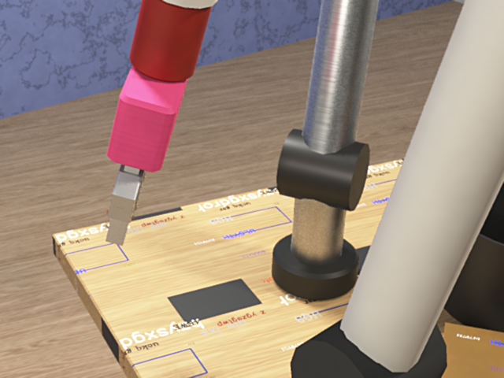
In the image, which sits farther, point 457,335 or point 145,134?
point 457,335

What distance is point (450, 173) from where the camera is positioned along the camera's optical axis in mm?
560

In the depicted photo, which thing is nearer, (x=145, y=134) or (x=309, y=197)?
(x=145, y=134)

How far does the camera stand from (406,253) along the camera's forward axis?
1.977ft

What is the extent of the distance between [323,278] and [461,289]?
0.146m

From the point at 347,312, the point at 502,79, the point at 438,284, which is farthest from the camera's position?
the point at 347,312

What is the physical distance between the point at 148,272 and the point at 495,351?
15.42 inches

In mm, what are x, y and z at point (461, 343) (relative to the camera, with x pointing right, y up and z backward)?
(208, -153, -948)

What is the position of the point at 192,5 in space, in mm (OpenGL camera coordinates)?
(-46, 141, -734)

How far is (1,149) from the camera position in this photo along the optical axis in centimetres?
297.0

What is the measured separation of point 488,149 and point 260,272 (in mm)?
578

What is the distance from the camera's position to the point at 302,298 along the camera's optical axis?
41.45 inches

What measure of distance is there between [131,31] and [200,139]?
539mm

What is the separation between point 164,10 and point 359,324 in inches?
11.14

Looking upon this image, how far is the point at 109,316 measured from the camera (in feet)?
3.321

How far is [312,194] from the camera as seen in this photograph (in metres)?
1.003

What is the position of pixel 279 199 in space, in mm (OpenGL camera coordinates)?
(36, -14, -1244)

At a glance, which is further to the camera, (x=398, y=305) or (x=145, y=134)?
(x=145, y=134)

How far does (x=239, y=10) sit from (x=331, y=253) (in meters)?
2.700

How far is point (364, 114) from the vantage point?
10.875ft

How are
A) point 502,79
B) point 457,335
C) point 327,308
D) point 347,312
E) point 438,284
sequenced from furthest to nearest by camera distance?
point 327,308 > point 457,335 > point 347,312 > point 438,284 > point 502,79

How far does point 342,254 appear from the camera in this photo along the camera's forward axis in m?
1.072

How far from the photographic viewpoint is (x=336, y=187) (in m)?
0.985
